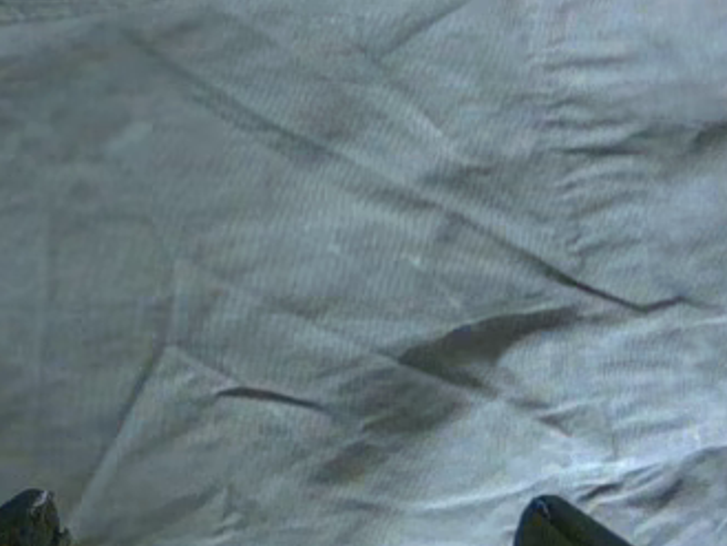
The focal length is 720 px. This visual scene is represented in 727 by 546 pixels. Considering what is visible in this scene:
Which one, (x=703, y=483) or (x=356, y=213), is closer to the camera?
(x=356, y=213)

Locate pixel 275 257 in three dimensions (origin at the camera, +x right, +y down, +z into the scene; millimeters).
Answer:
(-29, -5, 232)

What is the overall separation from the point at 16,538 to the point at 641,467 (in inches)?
8.82

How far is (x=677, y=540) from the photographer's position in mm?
260

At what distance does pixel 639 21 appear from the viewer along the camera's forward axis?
231 millimetres

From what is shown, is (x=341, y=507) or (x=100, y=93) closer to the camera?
(x=100, y=93)

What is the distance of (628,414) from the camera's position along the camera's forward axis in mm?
249

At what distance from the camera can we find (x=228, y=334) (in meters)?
0.23

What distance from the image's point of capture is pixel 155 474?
0.24 m

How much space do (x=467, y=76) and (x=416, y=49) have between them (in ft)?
0.06

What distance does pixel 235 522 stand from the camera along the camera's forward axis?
24.2 cm

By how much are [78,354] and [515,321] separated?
0.476 feet

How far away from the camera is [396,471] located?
0.24 metres

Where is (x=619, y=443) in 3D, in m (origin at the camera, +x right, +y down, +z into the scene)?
(0.085, 0.057, 0.250)

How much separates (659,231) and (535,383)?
6.3cm

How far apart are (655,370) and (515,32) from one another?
0.12 metres

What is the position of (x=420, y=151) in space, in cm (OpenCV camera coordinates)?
(1.8, -3.9, 23.1)

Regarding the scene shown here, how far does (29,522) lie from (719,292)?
22.9 cm

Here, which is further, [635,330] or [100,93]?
[635,330]

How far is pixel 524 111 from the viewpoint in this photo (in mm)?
233

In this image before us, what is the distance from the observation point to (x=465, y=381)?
241mm
